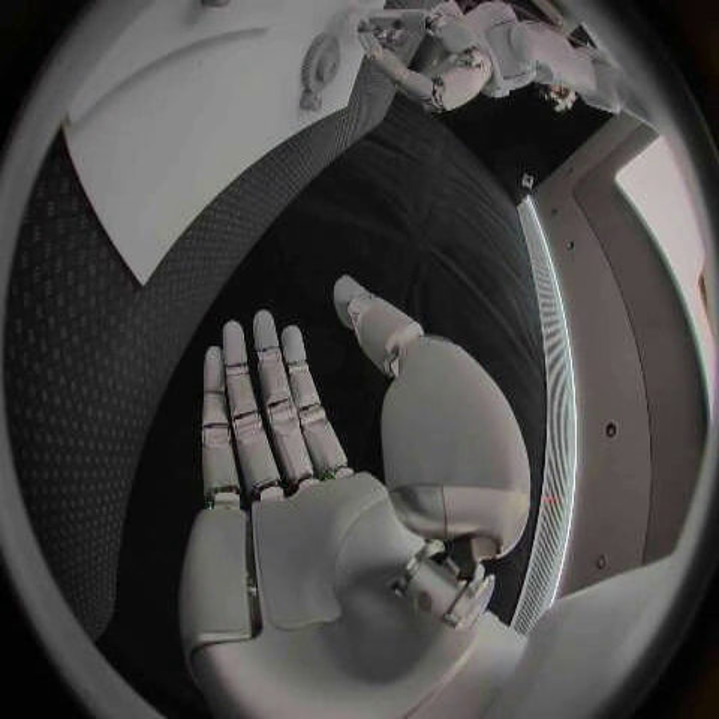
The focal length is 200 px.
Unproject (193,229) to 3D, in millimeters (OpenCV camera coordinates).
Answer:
(-144, -92, 132)

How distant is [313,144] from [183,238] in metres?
0.24

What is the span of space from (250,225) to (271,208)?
4.8 centimetres

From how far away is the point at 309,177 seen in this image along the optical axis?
304 millimetres

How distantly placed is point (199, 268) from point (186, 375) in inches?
4.64

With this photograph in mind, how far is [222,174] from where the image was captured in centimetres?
12.8

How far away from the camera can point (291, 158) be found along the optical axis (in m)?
0.22

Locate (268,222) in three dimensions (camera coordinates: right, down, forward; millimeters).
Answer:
(-132, -169, 269)

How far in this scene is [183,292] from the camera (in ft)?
0.52

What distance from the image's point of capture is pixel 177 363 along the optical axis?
19.4 centimetres

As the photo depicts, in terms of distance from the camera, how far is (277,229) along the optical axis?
11.20 inches

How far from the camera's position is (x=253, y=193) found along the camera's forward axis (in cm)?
19.2

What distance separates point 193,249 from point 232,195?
60 millimetres

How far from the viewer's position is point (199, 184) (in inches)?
4.35

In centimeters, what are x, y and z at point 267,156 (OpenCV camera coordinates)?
(-9.8, -18.3, 17.1)

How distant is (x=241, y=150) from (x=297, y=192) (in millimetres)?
186

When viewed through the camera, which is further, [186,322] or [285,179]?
[285,179]

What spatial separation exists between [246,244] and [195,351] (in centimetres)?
13.7

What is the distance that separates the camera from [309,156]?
0.26 metres
